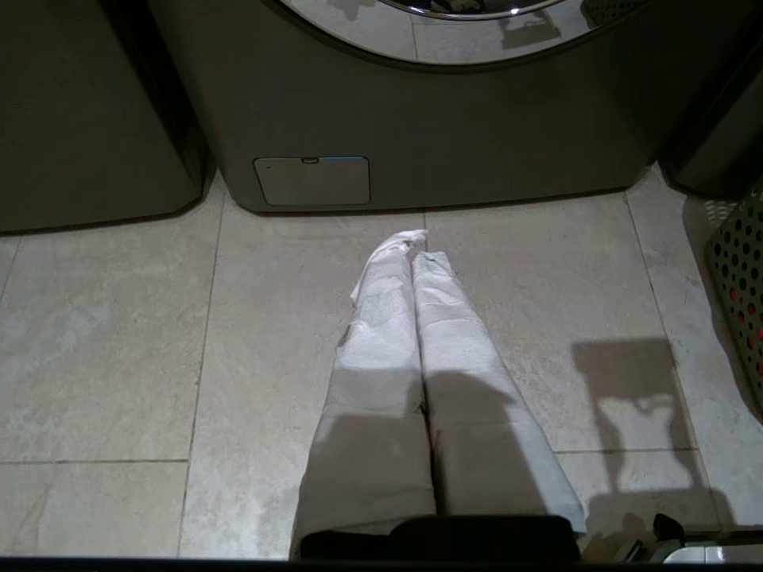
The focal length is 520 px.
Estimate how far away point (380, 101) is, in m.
0.620
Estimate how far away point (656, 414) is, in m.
0.692
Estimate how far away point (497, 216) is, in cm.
84.4
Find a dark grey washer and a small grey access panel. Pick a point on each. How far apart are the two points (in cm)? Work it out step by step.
Dark grey washer: pixel (426, 118), depth ≈ 65.1 cm
Small grey access panel: pixel (311, 180), depth ≈ 75.4 cm
Offset in the image plane ≈ 16.4 cm
Depth offset = 75.4 - 65.1 = 10.3 cm
Straight-line distance = √(offset in the image plane² + depth offset²) = √(16.4² + 10.3²) = 19.4 cm
